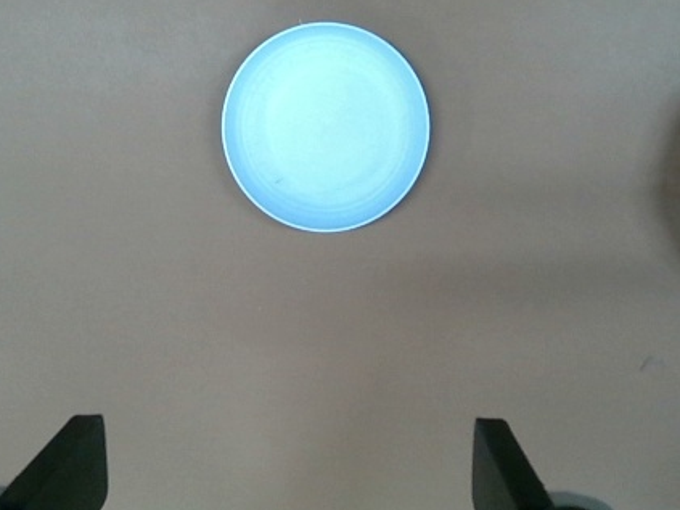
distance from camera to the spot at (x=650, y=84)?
~60.5 centimetres
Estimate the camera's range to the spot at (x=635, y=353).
~67.1 centimetres
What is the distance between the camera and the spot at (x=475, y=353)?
~67.1 centimetres
